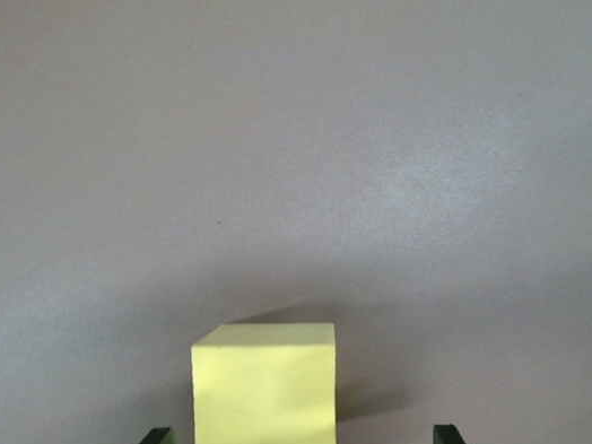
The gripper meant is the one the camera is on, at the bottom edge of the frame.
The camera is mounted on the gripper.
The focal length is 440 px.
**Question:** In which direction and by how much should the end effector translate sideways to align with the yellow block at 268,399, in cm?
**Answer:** For the yellow block at 268,399: 1.8 cm left.

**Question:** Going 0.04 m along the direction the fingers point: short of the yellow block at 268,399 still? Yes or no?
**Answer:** No

